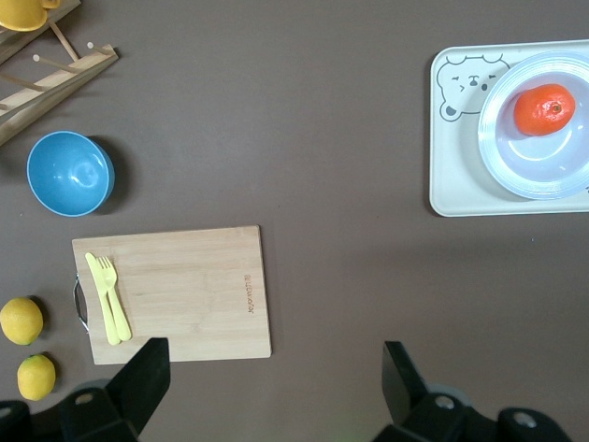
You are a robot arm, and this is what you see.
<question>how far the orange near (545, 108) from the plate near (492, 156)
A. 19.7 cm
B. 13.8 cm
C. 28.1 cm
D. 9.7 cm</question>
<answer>D</answer>
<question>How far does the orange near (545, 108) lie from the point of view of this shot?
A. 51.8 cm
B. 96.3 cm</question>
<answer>A</answer>
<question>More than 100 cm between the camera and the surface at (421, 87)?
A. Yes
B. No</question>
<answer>B</answer>
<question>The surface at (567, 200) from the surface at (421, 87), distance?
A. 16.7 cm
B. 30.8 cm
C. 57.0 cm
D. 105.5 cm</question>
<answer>B</answer>
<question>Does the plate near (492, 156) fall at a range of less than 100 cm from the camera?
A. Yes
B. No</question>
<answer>A</answer>
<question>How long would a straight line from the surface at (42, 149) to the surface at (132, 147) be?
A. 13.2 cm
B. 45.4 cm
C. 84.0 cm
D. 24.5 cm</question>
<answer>A</answer>
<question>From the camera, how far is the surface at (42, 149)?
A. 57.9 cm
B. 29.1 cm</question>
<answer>A</answer>
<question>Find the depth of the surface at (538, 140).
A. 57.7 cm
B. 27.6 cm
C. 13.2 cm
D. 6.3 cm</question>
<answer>A</answer>
